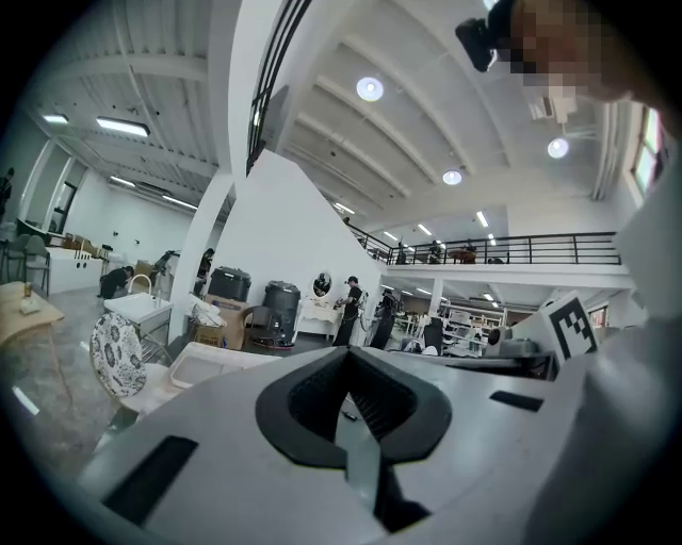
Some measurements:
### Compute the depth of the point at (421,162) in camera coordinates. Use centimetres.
473

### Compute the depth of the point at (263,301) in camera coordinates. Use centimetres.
236

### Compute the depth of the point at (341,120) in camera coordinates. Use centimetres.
408

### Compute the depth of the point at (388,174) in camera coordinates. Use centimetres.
587

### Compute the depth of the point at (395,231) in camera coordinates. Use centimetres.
860

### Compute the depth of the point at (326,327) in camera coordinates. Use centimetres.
356

